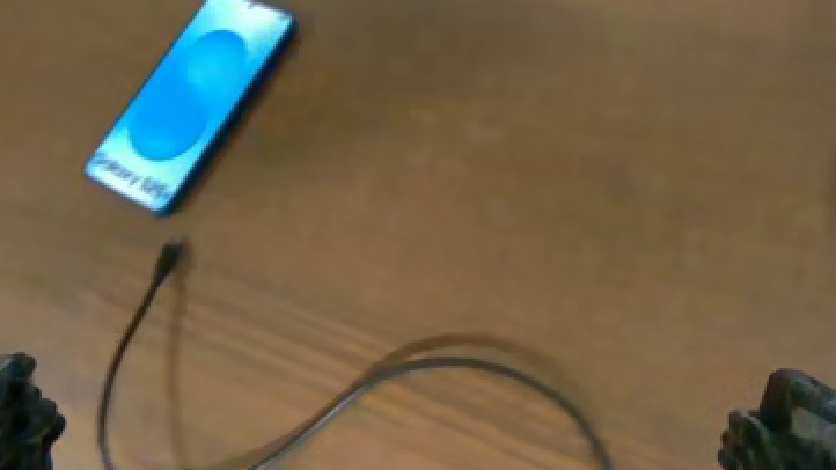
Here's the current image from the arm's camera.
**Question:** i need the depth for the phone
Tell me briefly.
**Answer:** The phone sits about 49.9 cm away.

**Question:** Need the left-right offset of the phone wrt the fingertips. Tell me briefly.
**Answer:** Maybe 14.1 cm to the left.

